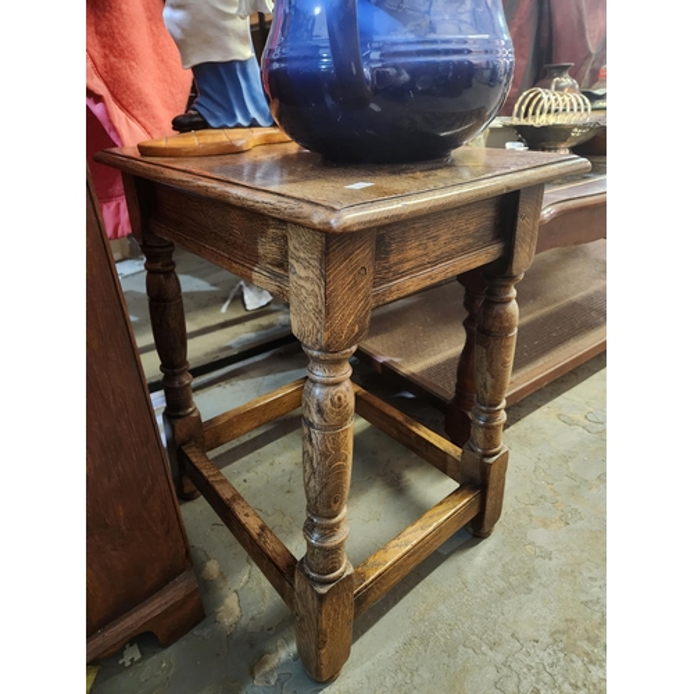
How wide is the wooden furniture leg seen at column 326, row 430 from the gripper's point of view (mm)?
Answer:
46 mm
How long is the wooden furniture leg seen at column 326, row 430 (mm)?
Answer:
438 mm
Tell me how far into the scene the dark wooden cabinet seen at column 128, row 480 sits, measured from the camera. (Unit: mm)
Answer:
809 mm
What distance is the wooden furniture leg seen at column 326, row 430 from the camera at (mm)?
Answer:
716 mm
